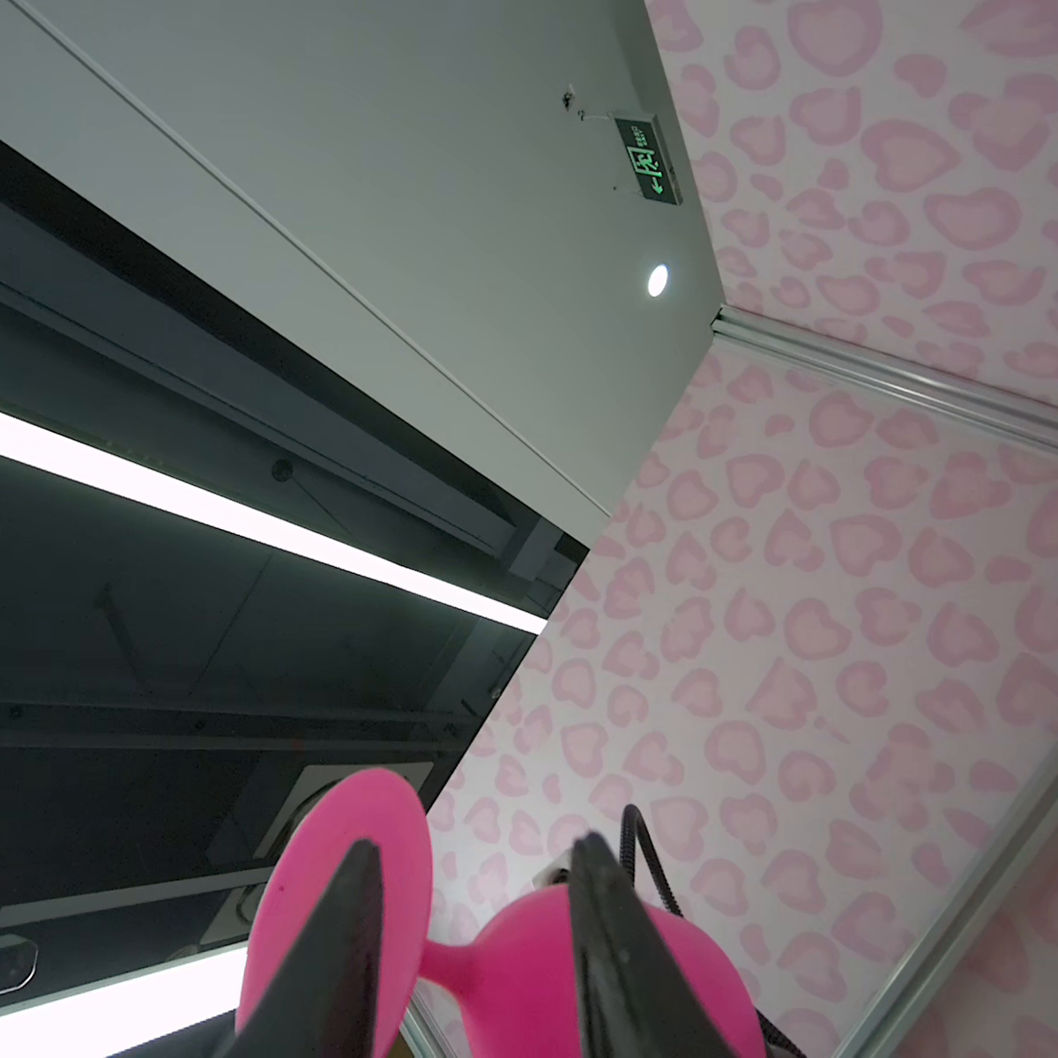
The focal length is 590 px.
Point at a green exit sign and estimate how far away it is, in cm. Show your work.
Pixel: (647, 160)
Opposite edges: (633, 119), (664, 202)
Span in the image = sqrt((664 - 633)^2 + (202 - 119)^2) = 89 px
Real span ≈ 28.1 cm
Depth = focal length * real span / span in the image = 590 * 28.1 / 89 = 186.3 cm
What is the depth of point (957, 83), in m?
0.425
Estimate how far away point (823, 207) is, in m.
0.600
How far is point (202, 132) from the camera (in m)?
1.301
